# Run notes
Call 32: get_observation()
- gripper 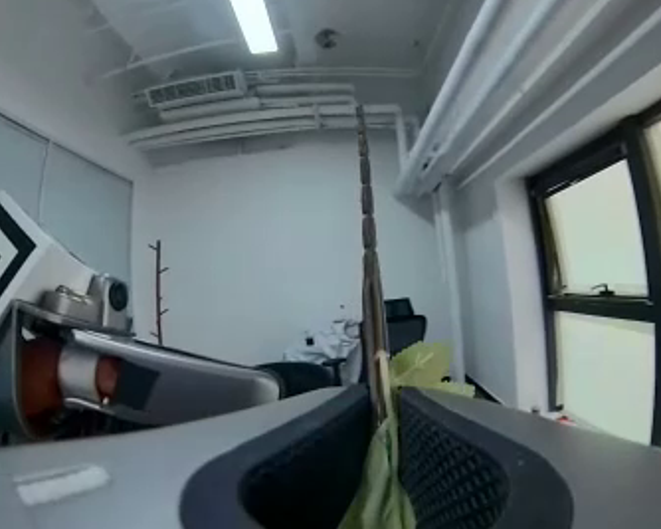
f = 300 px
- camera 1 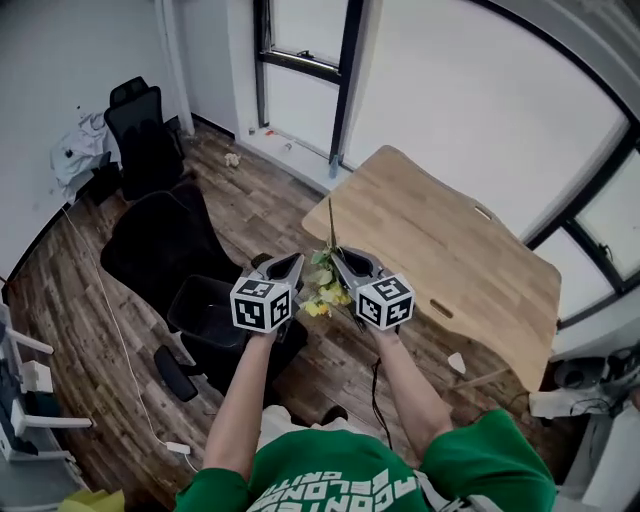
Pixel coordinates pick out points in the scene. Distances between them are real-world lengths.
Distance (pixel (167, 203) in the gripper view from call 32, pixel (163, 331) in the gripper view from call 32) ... 1.26 meters.
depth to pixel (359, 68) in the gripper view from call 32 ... 2.38 meters.
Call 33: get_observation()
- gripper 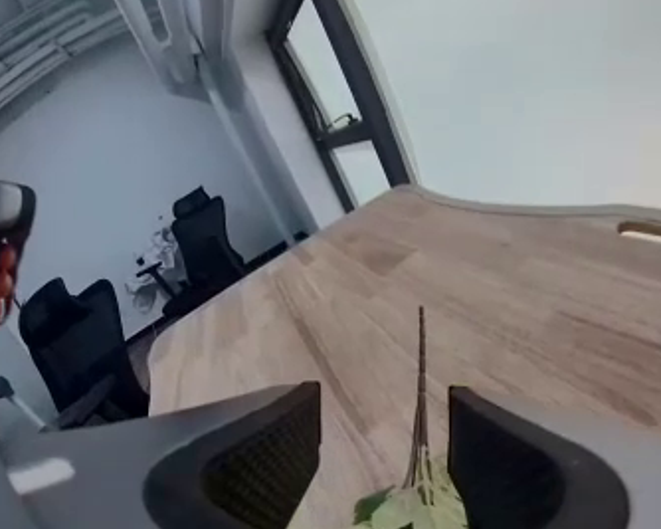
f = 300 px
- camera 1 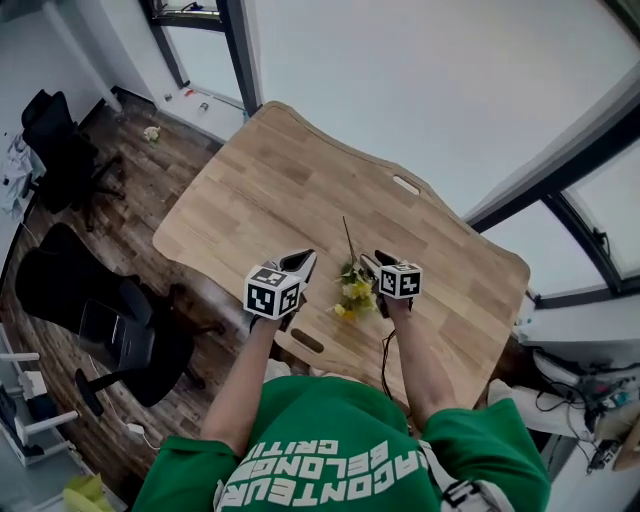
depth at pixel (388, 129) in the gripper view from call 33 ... 1.25 meters.
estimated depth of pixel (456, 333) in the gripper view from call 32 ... 2.33 meters.
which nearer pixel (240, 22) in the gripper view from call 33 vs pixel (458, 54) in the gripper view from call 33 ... Pixel (458, 54) in the gripper view from call 33.
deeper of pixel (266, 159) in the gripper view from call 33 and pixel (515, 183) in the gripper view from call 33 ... Pixel (266, 159) in the gripper view from call 33.
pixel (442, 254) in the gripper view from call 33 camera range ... 0.44 meters.
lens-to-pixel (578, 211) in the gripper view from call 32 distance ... 1.35 meters.
